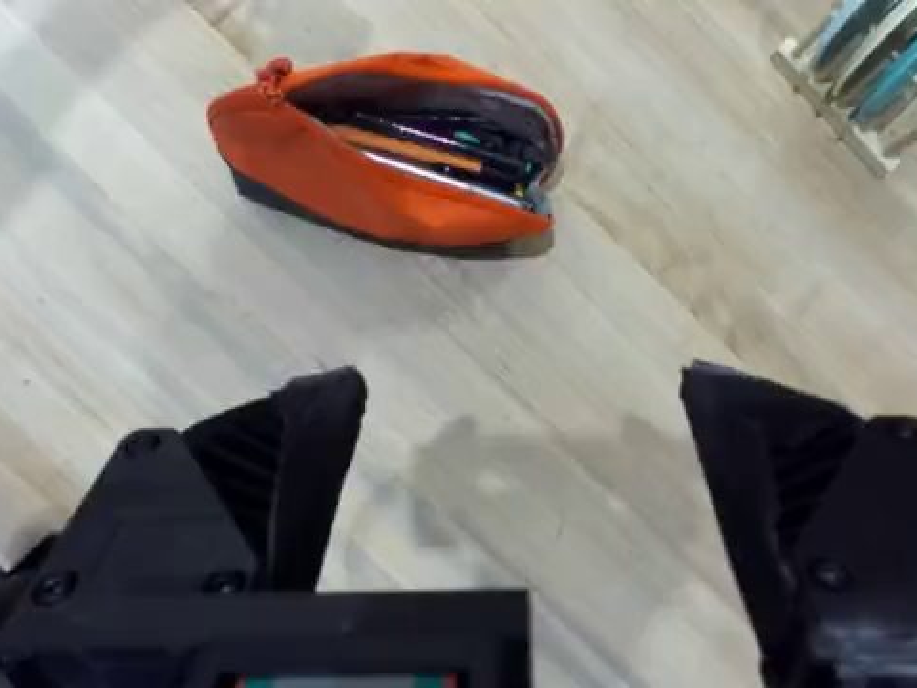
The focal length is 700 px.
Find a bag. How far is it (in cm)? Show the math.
Position in the image: (377, 163)
Endpoints: (211, 129), (560, 169)
Size in the image = √((560 − 211)² + (169 − 129)²) = 351 px
Physical size ≈ 22.6 cm
Distance from the camera = focal length × physical size ÷ size in the image = 700 × 22.6 ÷ 351 = 45.1 cm
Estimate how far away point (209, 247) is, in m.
0.49
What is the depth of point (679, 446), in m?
0.51
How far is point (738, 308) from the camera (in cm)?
51.8
